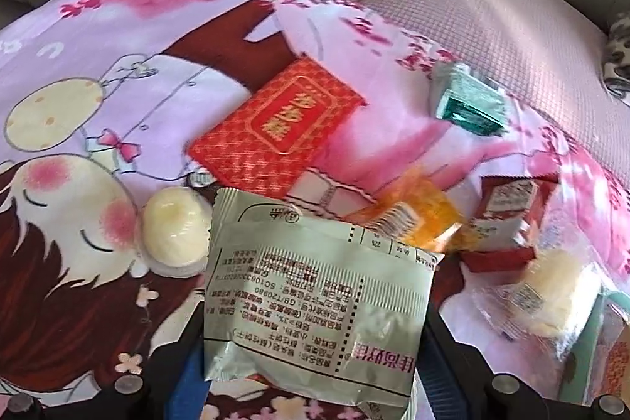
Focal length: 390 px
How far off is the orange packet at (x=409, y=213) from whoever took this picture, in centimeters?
18.1 cm.
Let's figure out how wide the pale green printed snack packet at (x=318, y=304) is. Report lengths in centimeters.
6.2 cm.
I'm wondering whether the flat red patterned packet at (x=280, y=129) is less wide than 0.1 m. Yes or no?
Yes.
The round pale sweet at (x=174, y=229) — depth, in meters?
0.167 m.
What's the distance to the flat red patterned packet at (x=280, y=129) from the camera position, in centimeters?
22.7 cm.
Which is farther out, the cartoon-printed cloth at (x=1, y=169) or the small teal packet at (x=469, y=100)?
The small teal packet.
